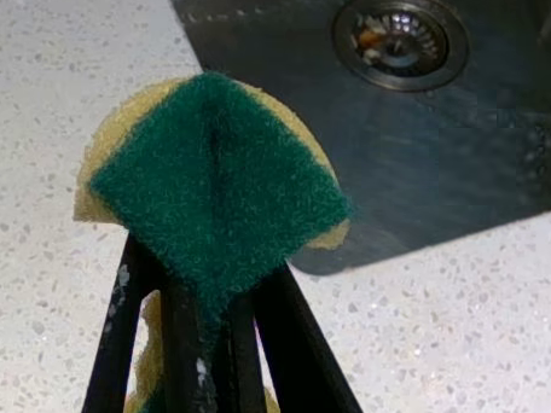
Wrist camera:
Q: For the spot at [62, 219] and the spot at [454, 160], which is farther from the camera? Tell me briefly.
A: The spot at [454, 160] is further.
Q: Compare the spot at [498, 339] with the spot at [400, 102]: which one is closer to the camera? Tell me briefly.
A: It looks like the spot at [498, 339] is nearer.
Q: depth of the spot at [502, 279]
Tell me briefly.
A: About 36.2 centimeters.
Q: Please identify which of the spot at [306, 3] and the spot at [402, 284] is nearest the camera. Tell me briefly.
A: Looks like the spot at [402, 284].
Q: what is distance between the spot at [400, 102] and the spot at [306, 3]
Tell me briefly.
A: That's roughly 13.5 centimeters.
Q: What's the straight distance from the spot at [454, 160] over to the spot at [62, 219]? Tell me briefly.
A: I get 40.8 centimeters.
